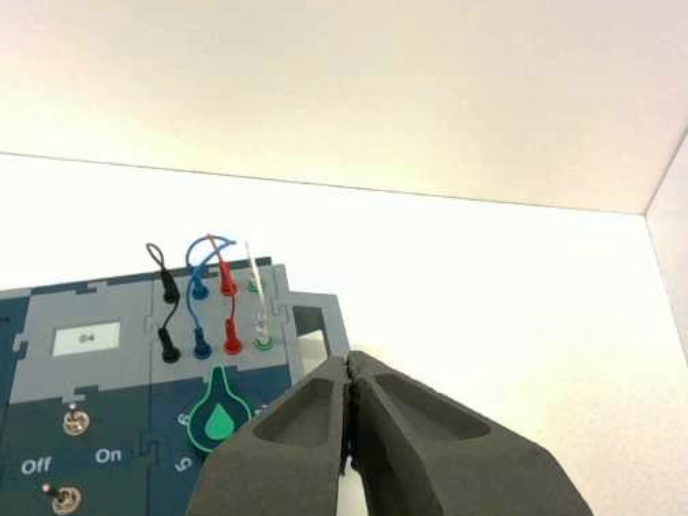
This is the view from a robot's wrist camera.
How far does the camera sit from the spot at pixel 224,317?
44.4 centimetres
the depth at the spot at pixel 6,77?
64.0 centimetres
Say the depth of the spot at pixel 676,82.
54.7 centimetres
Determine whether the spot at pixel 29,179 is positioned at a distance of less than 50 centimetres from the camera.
No
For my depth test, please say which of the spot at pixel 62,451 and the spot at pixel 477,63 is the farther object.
The spot at pixel 477,63
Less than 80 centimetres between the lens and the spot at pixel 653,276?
Yes
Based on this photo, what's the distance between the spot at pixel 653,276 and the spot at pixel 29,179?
70.0 centimetres
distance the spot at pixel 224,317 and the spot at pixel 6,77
43.2 centimetres
